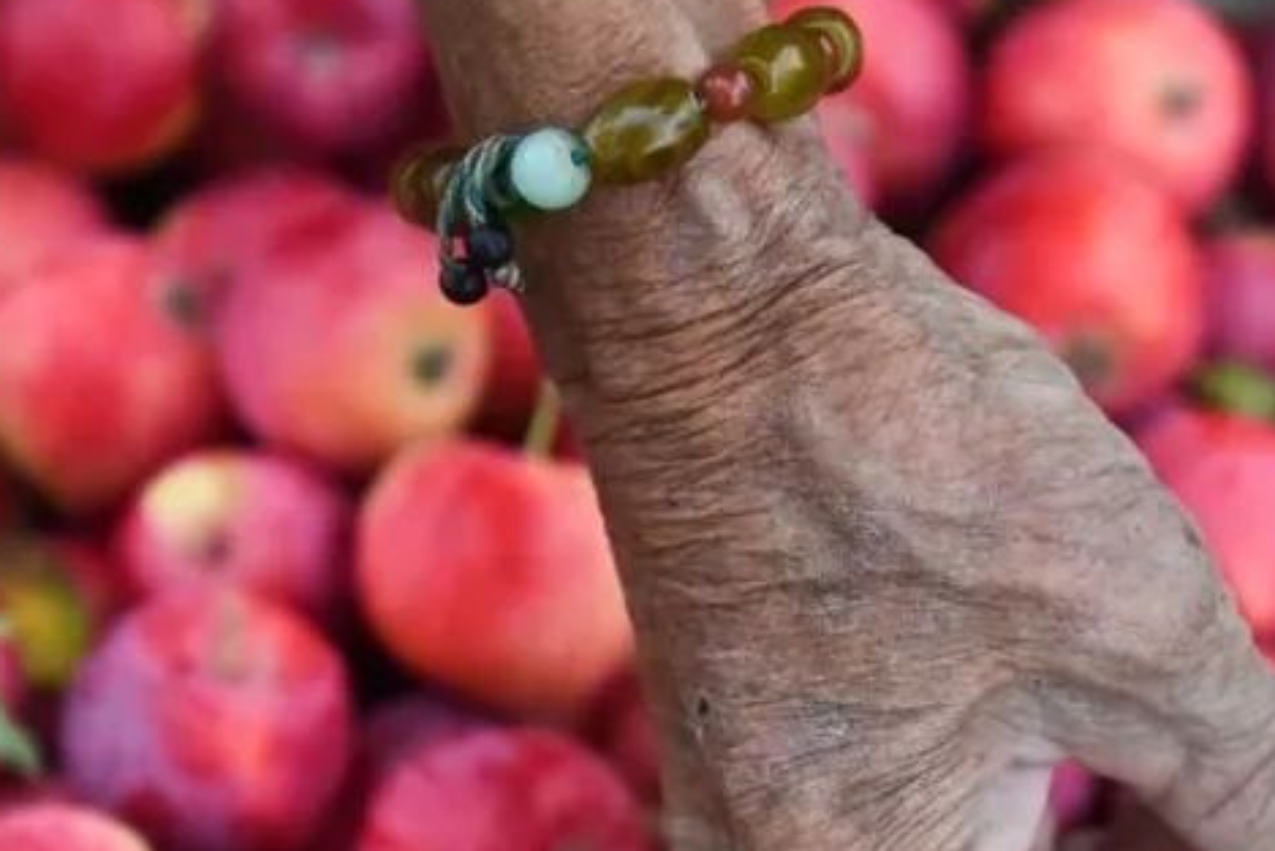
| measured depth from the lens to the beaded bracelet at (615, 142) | 53.8 cm |
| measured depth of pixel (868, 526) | 55.5 cm |
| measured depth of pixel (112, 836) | 69.6 cm |
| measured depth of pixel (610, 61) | 54.9 cm |
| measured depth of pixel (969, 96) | 83.3 cm |
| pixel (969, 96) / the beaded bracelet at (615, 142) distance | 30.4 cm |
